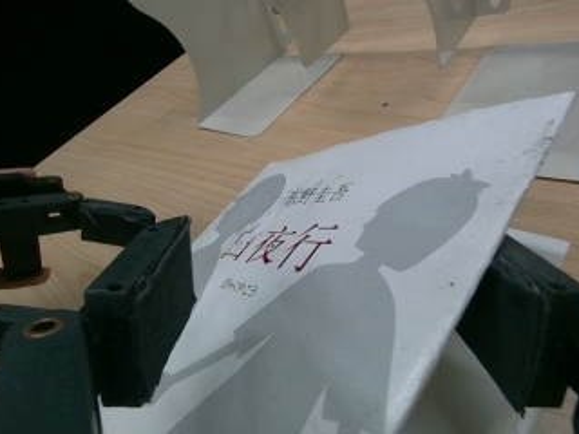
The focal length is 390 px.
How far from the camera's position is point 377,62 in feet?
1.121

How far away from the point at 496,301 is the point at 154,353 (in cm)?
6.5

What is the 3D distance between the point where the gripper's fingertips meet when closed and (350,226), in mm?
13

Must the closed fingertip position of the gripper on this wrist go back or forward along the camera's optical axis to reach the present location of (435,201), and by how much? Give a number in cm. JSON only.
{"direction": "back", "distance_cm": 2.3}

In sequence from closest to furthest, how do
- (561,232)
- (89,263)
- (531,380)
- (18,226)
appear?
(531,380) < (561,232) < (18,226) < (89,263)

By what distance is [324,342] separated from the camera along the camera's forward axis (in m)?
0.078

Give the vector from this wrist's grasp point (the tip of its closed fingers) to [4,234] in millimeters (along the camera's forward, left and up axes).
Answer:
(78, 148, -2)

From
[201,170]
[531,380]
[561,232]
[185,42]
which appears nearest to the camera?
[531,380]

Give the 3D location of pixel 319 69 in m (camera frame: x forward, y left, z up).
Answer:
(0.371, -0.028, 0.139)

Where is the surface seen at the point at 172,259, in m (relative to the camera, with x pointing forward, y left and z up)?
(0.081, 0.024, -0.009)

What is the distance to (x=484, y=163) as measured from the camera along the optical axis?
8.8 cm

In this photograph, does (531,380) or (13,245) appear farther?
(13,245)

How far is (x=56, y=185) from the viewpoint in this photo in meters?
0.221

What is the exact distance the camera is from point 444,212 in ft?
0.277

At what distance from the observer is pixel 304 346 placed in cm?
8.1

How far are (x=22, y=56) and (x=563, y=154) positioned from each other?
0.993 metres

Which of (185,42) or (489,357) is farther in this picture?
(185,42)

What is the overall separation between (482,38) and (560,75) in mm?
87

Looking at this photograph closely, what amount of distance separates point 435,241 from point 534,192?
0.140 metres

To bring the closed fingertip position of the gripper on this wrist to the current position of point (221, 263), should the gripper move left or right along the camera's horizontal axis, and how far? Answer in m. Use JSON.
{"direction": "left", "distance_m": 0.036}

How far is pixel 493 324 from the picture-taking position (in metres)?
0.077

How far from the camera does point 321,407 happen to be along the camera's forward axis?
68mm

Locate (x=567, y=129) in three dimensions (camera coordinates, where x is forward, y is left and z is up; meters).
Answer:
(0.204, -0.144, 0.045)

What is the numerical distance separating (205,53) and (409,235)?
338 mm

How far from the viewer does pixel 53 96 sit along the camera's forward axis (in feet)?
2.881

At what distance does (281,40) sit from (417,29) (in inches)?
5.61
